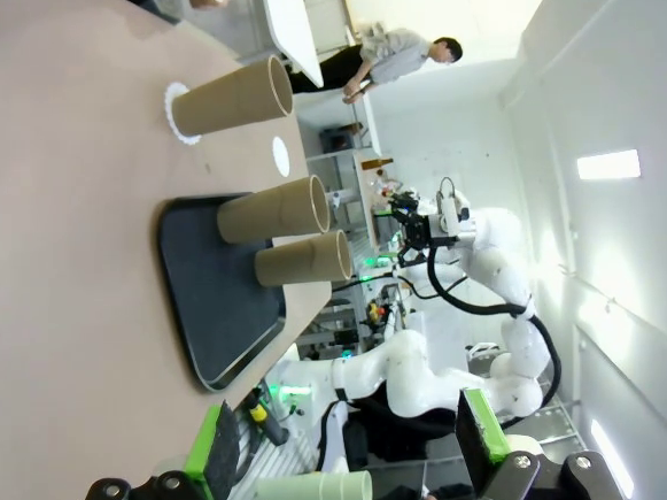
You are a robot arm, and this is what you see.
<question>am i right that the spot at [643, 423] is further from camera than the spot at [499, 100]
A. Yes B. No</question>
<answer>B</answer>
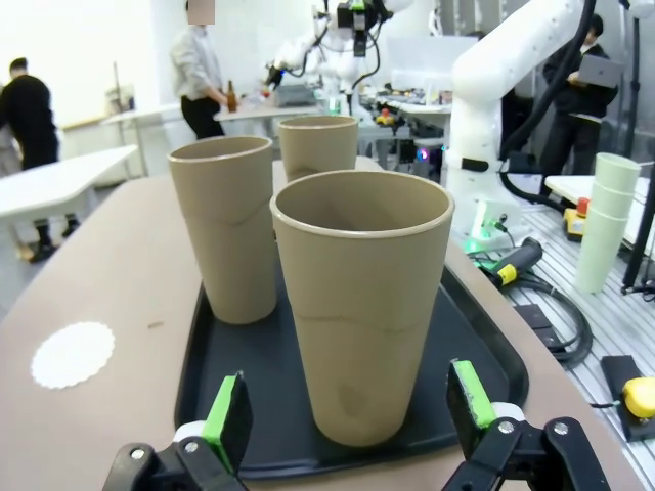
<question>am i right that the spot at [507, 297] is further from camera than the spot at [388, 118]
A. No B. Yes</question>
<answer>A</answer>
